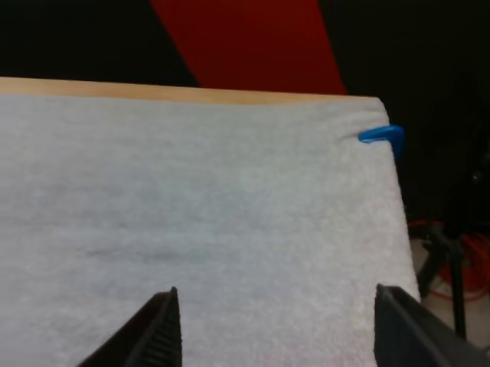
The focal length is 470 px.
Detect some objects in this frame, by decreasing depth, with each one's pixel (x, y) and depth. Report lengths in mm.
1. black tripod: [442, 241], 956 mm
2. blue plastic clip: [395, 134], 569 mm
3. white cloth: [276, 229], 484 mm

